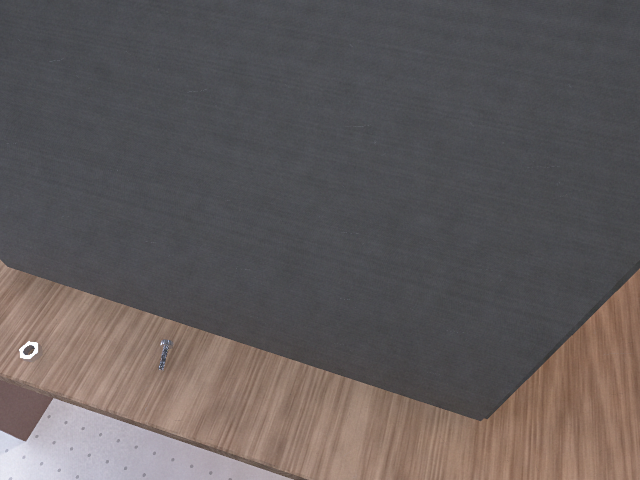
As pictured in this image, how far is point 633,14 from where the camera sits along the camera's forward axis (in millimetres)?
132

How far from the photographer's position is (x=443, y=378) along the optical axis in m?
0.364

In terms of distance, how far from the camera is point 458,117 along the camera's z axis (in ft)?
0.581

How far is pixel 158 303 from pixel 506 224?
0.333 m

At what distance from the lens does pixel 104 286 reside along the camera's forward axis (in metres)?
0.453

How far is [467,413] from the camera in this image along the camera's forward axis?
1.325ft

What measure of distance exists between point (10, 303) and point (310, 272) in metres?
0.355

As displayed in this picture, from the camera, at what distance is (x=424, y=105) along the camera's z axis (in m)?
0.178

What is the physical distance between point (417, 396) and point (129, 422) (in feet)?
0.851

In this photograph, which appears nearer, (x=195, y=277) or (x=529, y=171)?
(x=529, y=171)

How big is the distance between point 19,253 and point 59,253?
68 millimetres

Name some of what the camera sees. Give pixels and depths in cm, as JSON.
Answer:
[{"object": "nut", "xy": [28, 348], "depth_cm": 44.5}]

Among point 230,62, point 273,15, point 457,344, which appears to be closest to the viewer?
point 273,15

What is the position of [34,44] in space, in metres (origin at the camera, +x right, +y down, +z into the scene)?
(-0.134, -0.091, 0.221)

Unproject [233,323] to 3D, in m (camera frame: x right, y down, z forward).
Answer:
(-0.076, 0.074, 0.418)

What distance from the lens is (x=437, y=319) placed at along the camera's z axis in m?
0.298

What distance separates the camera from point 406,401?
0.418m

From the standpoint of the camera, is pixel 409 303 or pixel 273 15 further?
pixel 409 303
